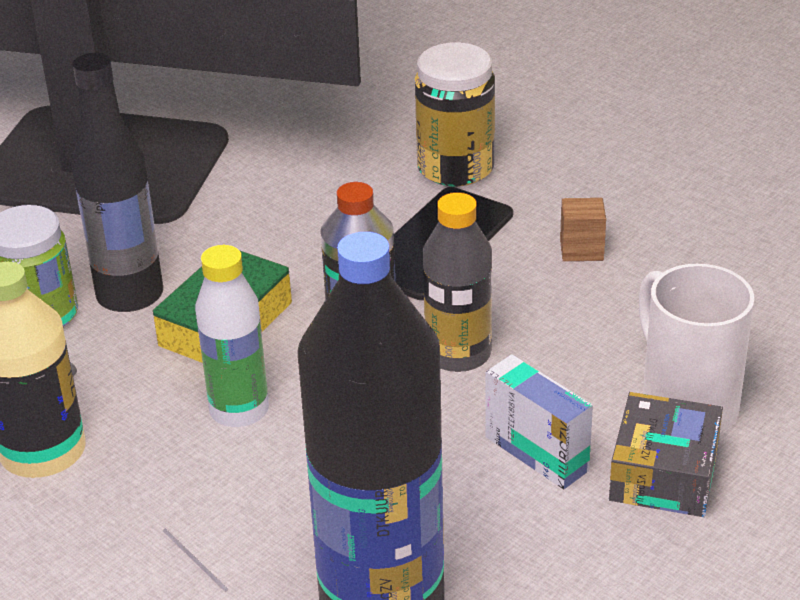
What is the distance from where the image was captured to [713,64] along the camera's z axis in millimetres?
1718

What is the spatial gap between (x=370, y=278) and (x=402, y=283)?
0.474m

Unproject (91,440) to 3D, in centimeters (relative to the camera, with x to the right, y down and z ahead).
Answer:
(-24.4, 11.1, 128.2)

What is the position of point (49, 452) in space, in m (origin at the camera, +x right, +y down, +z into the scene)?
(-0.268, 0.117, 1.239)

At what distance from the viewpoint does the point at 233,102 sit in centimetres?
168.4

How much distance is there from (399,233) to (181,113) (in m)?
0.324

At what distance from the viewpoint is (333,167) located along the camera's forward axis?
5.191 feet

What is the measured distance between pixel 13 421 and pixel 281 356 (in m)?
0.242

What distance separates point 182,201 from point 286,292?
0.616ft

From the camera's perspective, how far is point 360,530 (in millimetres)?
1033

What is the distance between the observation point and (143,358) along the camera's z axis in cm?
136.1

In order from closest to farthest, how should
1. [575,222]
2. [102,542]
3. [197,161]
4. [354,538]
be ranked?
[354,538] → [102,542] → [575,222] → [197,161]

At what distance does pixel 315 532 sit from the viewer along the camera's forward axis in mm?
1072

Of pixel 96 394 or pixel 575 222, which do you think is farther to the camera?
pixel 575 222

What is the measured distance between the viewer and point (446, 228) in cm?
126.8

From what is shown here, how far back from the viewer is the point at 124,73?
1738 millimetres

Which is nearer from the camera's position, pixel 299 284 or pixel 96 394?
pixel 96 394
